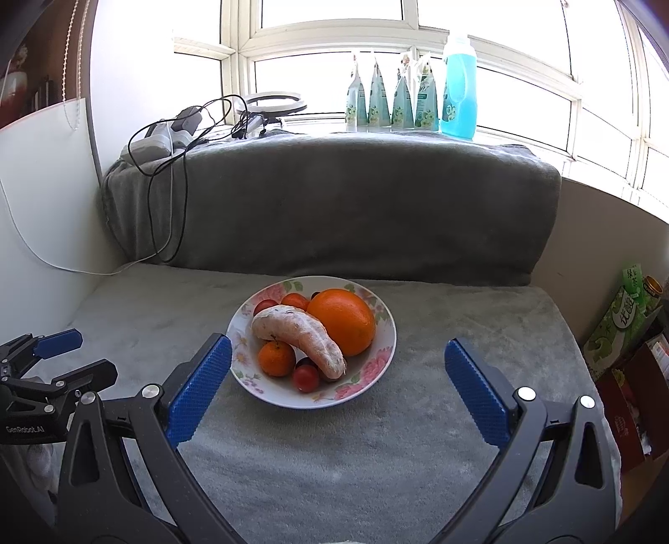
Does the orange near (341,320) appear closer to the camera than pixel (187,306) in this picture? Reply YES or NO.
YES
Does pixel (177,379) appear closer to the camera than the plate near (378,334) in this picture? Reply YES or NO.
YES
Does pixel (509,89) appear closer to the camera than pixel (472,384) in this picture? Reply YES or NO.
NO
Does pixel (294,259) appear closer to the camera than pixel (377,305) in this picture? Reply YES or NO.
NO
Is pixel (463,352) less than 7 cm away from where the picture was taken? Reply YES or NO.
NO
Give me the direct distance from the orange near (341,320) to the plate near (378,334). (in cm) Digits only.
5.3
